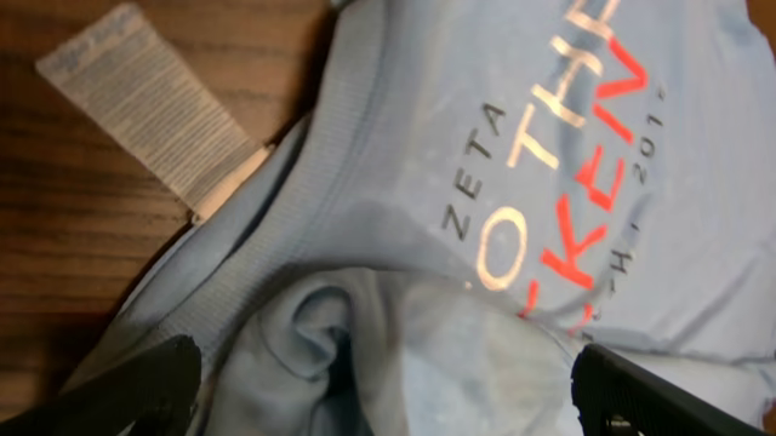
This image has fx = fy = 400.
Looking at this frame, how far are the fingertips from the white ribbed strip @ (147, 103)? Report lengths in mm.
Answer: I estimate 90 mm.
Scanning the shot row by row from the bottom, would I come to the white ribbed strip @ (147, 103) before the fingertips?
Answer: No.
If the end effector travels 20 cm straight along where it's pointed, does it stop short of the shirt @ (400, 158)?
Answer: No.
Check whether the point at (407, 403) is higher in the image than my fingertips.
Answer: No.
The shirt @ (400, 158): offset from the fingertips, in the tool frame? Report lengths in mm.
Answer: Measured from the fingertips in the gripper frame, the shirt @ (400, 158) lies 5 mm to the right, 28 mm up and 72 mm forward.
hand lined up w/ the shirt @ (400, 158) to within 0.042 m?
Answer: Yes.
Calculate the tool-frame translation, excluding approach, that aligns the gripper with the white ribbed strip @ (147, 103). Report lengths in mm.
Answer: Move 63 mm to the left and 54 mm up.
